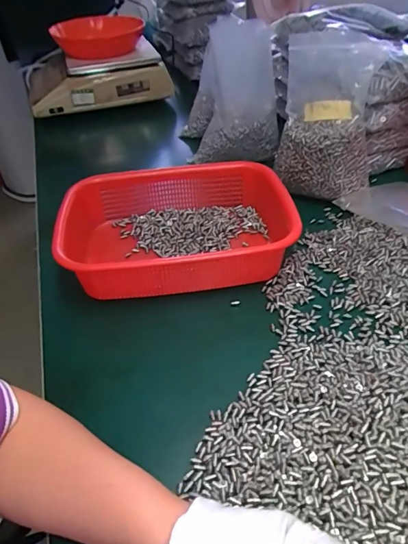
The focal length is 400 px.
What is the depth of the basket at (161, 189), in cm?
52.1
